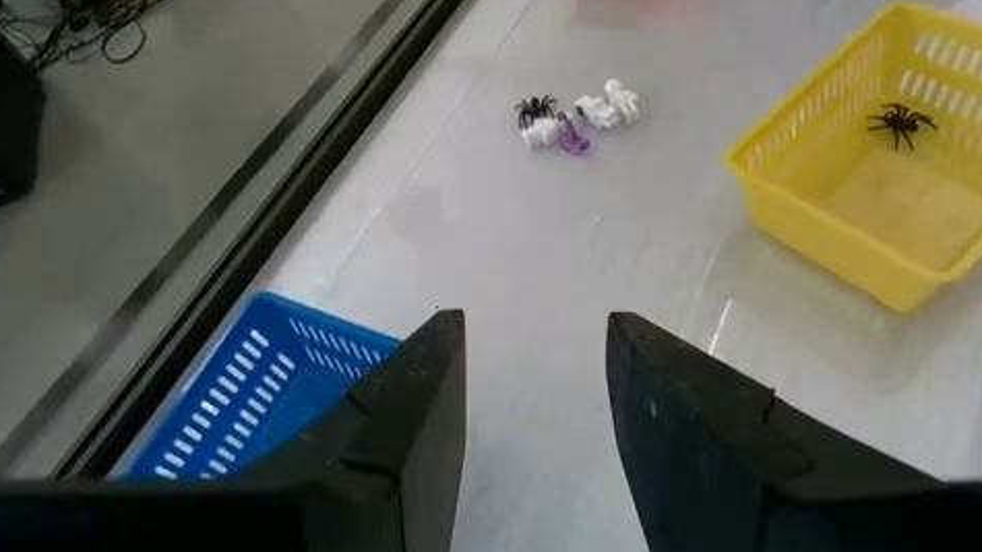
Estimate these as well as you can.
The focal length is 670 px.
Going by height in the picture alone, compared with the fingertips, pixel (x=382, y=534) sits lower.
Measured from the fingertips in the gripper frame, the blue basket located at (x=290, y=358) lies 12cm left, 14cm down and 23cm forward.
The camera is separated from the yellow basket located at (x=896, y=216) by 34cm.
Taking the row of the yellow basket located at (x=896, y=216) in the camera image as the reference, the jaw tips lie below it.
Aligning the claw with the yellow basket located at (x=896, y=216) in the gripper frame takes 21cm right and 6cm down.
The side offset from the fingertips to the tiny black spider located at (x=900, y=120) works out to 23cm right.
